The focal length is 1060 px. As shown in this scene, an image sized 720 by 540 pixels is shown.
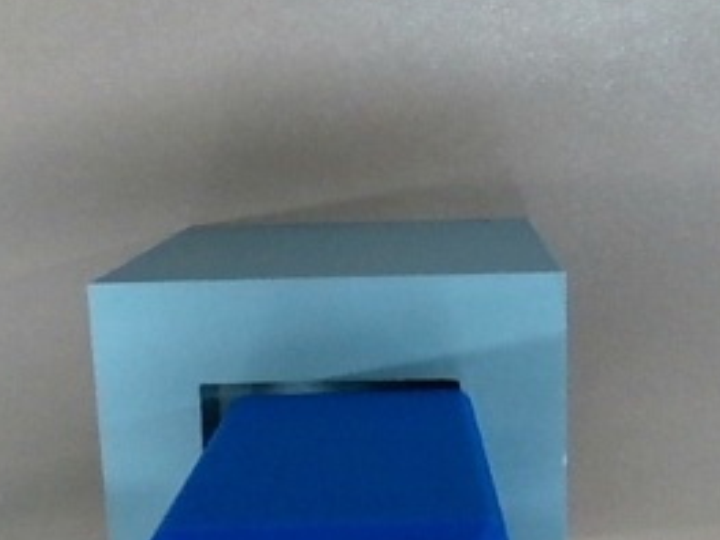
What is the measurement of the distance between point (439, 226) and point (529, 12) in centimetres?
5.9

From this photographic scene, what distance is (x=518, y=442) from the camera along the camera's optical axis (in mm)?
205

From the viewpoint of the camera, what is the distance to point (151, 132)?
0.911 feet

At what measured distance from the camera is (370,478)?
0.155m

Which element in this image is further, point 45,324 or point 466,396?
point 45,324

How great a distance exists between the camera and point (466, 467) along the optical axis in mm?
157

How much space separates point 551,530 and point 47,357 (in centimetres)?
15.0

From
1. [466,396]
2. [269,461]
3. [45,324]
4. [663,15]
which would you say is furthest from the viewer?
[45,324]

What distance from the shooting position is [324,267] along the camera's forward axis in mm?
217

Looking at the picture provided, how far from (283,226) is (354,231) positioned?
0.021 m

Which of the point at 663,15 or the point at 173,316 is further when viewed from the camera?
the point at 663,15

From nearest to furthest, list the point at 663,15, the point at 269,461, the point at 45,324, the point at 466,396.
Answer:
the point at 269,461, the point at 466,396, the point at 663,15, the point at 45,324

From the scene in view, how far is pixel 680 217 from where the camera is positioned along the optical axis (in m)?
0.270

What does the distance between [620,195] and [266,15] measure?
102 millimetres

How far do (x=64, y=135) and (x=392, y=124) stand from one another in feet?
0.282

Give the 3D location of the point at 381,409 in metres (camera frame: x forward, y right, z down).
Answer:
(0.192, 0.004, 0.025)

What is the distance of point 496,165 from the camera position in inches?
10.71

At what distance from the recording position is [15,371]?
0.291 m

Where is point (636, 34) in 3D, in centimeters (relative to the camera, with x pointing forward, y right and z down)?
(26.4, 7.0, -6.0)

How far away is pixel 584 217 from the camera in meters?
0.272

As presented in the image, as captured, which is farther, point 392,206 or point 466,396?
point 392,206

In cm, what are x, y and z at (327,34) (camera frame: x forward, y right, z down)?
(27.0, -0.8, -6.0)

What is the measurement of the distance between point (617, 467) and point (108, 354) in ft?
0.473
